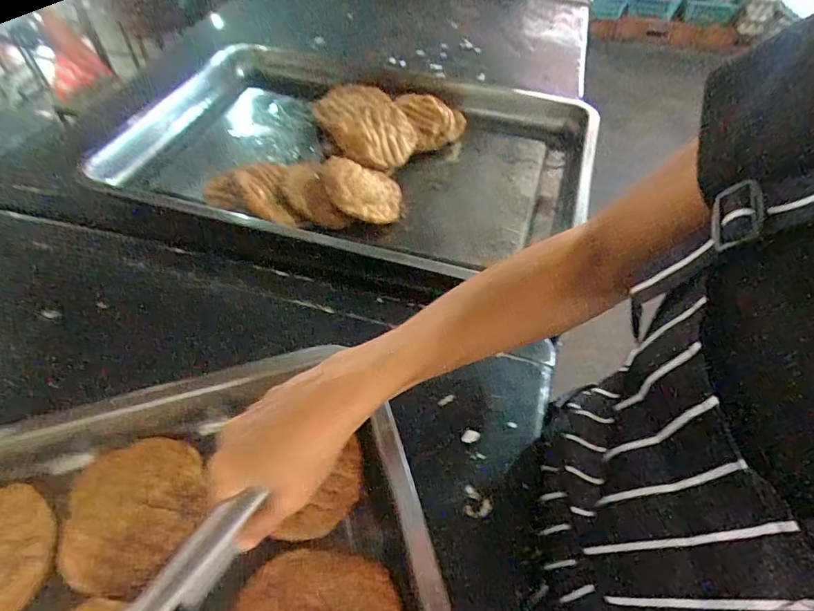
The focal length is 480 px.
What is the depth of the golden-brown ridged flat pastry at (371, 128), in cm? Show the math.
Edges: (336, 86), (399, 168)
True size ≈ 14.2 cm
Apparent size = sqrt((399 - 336)^2 + (168 - 86)^2) = 103 px
Distance = focal length * true size / apparent size = 480 * 14.2 / 103 = 66.2 cm
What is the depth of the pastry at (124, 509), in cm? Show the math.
Edges: (189, 443), (67, 585)
True size ≈ 13.9 cm
Apparent size = sqrt((189 - 67)^2 + (585 - 443)^2) = 187 px
Distance = focal length * true size / apparent size = 480 * 13.9 / 187 = 35.7 cm
